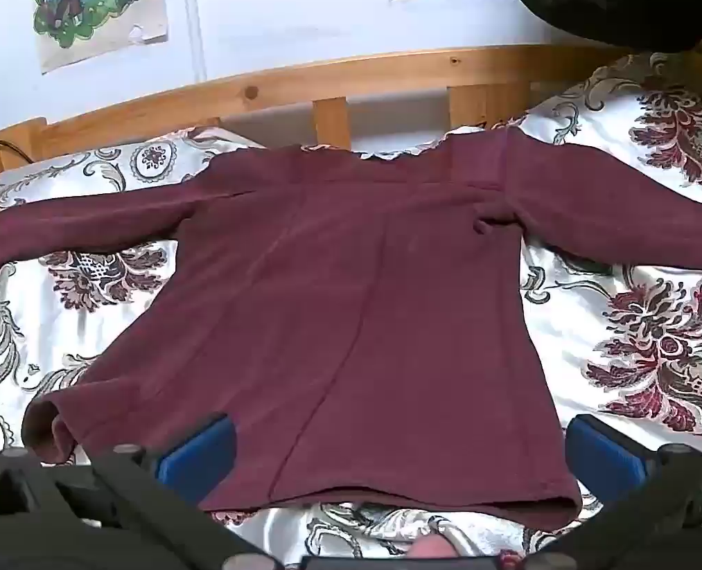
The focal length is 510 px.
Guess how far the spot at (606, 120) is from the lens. Approximately 21.6 in.
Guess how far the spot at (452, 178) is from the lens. Approximately 23.4 in.
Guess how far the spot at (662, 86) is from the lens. Approximately 21.1 in.
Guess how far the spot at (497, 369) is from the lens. Approximately 14.2 in.
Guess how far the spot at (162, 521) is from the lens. Approximately 2.5 in.
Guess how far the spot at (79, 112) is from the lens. Approximately 29.0 in.
